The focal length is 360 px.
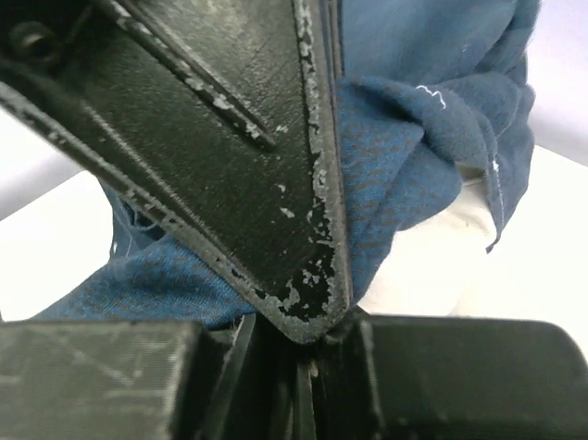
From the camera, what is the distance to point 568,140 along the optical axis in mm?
487

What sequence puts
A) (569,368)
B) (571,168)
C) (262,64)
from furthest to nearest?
(571,168) → (262,64) → (569,368)

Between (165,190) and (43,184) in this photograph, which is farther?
(43,184)

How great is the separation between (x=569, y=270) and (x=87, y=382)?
47.1cm

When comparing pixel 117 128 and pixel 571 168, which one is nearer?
pixel 117 128

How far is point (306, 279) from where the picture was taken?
0.187 feet

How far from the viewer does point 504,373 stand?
0.030 metres

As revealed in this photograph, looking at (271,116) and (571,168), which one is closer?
(271,116)

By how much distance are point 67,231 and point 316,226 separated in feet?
1.951

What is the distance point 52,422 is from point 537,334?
0.041 metres

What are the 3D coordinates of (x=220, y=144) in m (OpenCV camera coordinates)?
(-0.011, -0.011, 0.054)

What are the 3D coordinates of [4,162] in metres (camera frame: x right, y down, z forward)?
(-0.502, -0.100, 0.616)

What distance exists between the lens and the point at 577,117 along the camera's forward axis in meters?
0.465

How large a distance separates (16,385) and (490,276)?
43.7 centimetres

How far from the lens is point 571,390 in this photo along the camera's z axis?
29 millimetres

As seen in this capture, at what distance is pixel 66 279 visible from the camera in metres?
0.482

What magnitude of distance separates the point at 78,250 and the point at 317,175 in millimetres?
554

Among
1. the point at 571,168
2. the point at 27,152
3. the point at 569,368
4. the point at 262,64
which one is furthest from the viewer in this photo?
the point at 27,152

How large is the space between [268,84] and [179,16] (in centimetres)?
1.6

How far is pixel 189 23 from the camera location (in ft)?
0.165

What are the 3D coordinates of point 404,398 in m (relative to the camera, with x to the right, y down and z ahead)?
(0.009, 0.015, 0.029)

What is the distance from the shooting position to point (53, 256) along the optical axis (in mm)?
512

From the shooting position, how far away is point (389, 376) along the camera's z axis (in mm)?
31
